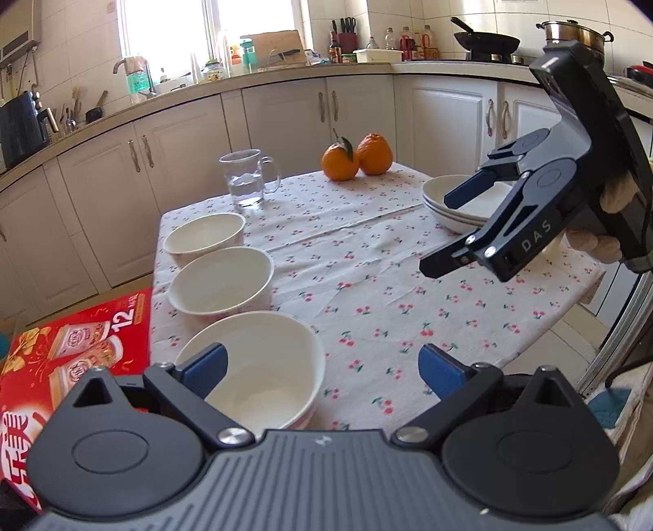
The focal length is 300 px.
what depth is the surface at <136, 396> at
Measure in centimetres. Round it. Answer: ~8 centimetres.
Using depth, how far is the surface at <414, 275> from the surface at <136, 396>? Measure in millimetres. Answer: ~311 millimetres.
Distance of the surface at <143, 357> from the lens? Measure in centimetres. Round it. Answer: ~30 centimetres.
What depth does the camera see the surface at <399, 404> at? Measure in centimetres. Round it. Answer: ~21 centimetres.
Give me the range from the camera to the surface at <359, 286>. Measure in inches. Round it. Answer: ~13 inches.
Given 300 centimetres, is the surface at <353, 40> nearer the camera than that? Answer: Yes.
